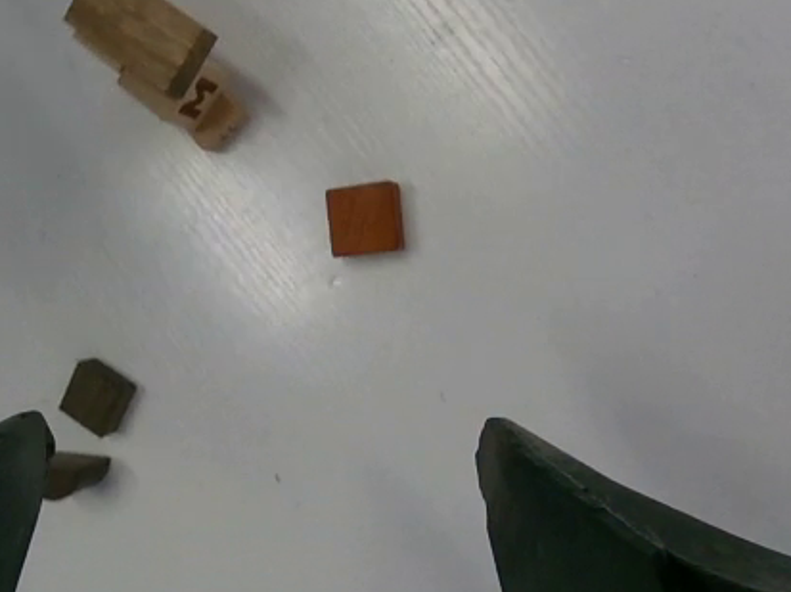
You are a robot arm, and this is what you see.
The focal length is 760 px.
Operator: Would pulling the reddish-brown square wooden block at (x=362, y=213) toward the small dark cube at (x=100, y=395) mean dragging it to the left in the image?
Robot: Yes.
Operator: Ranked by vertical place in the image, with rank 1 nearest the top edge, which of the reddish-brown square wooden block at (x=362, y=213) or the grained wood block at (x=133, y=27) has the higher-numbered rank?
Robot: The reddish-brown square wooden block.
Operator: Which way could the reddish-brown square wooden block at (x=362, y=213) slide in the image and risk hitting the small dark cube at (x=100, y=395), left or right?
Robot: Left.
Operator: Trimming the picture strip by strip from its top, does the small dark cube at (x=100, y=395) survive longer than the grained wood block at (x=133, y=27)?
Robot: Yes.
